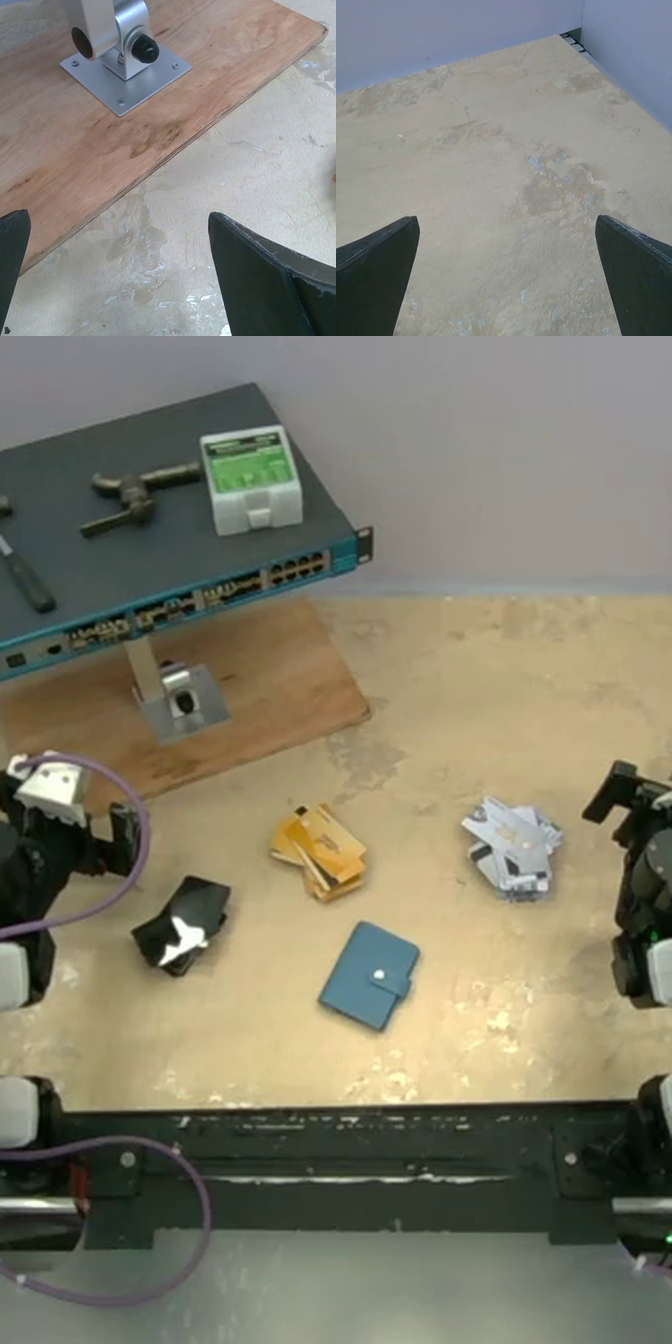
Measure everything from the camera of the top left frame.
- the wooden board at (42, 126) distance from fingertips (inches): 6.4
